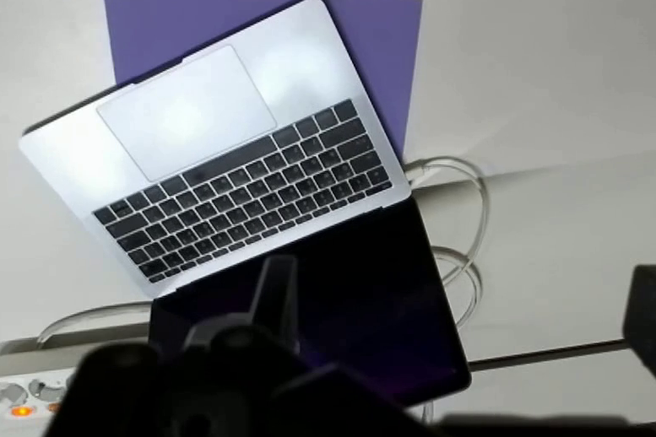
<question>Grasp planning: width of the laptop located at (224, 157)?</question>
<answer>It measures about 21.0 cm.</answer>
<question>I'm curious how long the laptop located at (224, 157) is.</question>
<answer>That's around 30.5 cm.</answer>
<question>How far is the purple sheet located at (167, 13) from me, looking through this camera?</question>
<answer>It's 50.8 cm away.</answer>
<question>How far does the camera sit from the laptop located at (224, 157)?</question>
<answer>Depth: 57.5 cm.</answer>
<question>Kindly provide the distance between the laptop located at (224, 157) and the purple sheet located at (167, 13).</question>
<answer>Somewhere around 13.4 cm.</answer>
